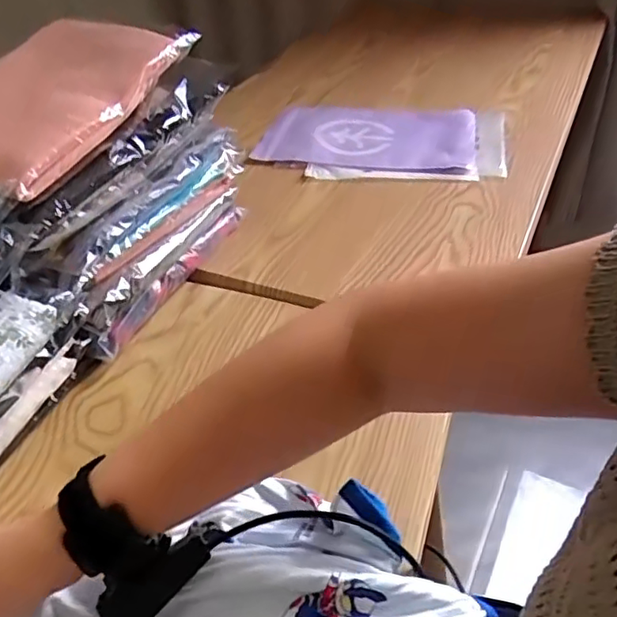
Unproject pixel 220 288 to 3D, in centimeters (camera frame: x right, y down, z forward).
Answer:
(-9.7, -2.2, 66.1)

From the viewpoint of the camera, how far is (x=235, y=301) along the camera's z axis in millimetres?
649

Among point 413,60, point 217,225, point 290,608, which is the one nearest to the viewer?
point 290,608

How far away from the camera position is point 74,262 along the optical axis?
0.51 meters

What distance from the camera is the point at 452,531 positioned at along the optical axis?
1192 millimetres

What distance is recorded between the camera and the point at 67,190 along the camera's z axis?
502 mm

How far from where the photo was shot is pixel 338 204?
77.6 cm

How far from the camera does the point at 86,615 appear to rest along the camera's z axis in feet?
1.27

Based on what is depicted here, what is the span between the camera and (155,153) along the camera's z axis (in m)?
0.58

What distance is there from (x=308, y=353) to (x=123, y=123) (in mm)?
344

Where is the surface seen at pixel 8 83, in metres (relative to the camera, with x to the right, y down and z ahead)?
(-0.275, -0.206, 0.552)

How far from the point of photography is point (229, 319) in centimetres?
62.5

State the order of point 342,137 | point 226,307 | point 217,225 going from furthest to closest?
point 342,137, point 217,225, point 226,307

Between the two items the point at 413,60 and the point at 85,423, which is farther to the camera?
the point at 413,60

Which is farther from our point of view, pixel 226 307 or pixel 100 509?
pixel 226 307

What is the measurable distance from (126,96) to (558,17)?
115.5 centimetres

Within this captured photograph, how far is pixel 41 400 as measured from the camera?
515 mm

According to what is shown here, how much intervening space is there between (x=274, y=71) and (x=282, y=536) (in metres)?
1.08

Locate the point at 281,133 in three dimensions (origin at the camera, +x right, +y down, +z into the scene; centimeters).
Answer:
(-4.2, -26.8, 92.4)

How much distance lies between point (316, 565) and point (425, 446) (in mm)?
134

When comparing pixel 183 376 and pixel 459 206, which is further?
pixel 459 206

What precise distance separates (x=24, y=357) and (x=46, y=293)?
6.3 cm

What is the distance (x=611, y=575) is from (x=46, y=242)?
0.44 meters
